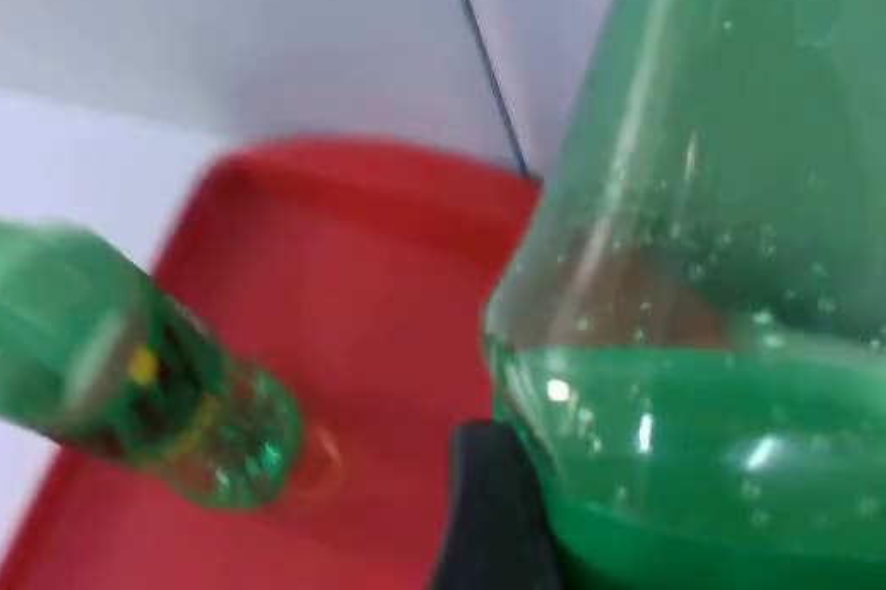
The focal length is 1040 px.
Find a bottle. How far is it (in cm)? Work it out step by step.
Pixel: (59, 337)
Edge pixels: (22, 425), (101, 240)
Apparent size = sqrt((101 - 22)**2 + (425 - 240)**2) = 201 px
True size ~ 6.0 cm
Distance from the camera = focal length * true size / apparent size = 1040 * 6.0 / 201 = 31.0 cm
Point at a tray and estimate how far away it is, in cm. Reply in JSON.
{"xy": [344, 260], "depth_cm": 51.0}
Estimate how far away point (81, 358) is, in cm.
30.6
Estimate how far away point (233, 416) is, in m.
0.379
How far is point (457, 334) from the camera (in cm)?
47.4
